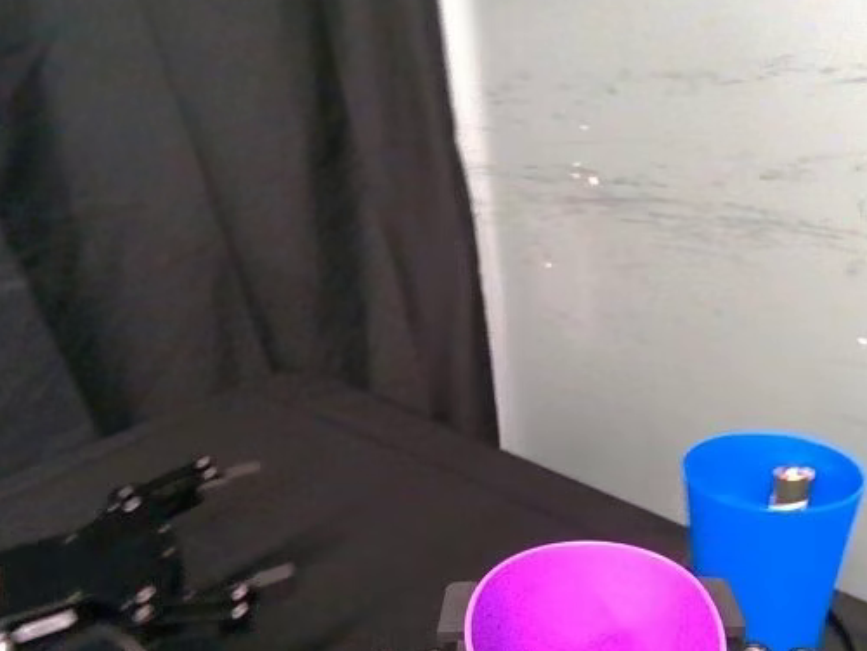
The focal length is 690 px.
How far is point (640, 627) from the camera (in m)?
0.162
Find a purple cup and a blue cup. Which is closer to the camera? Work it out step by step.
Purple cup: at (597, 639), depth: about 16.6 cm
Blue cup: at (777, 558), depth: about 22.8 cm
Depths: 16.6 < 22.8
Closer: purple cup
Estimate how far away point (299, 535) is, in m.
0.543
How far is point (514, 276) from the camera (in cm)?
95.8
